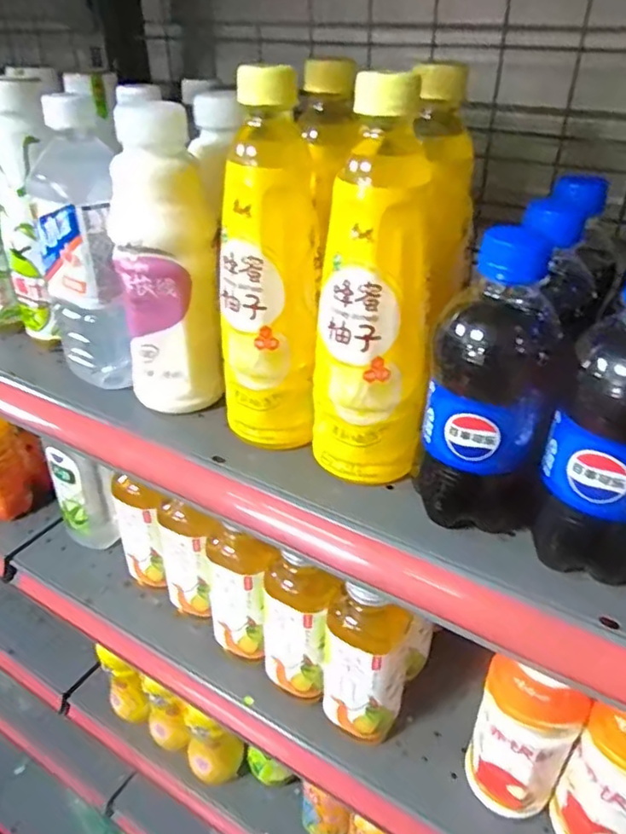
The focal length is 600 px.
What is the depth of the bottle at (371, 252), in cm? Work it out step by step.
Edges: (390, 72), (363, 485)
Physical size ≈ 23.0 cm
Size in pixels = √((390 − 363)² + (485 − 72)²) = 414 px
Distance from the camera = focal length × physical size ÷ size in pixels = 600 × 23.0 ÷ 414 = 33.3 cm
